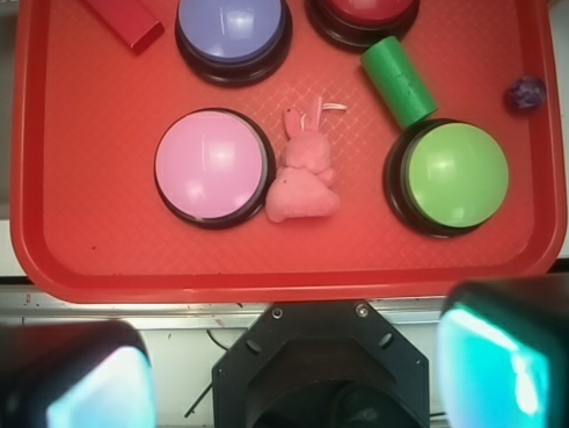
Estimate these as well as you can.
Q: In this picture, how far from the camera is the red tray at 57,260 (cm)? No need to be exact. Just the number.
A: 28
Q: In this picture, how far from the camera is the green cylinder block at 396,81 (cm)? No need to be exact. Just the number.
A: 26
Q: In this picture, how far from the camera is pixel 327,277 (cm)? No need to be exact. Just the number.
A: 28
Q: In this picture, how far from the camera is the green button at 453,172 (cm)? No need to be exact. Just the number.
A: 25
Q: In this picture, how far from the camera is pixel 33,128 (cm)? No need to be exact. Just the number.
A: 27
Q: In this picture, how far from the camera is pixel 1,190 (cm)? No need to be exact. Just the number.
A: 28
